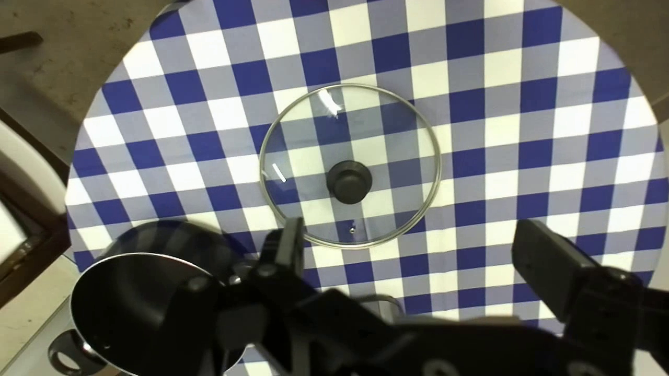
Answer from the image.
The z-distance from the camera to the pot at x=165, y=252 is 49.0 cm.
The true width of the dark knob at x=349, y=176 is 5.4 cm.
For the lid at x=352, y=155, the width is 24.8 cm.
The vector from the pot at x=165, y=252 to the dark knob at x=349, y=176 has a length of 25.3 cm.
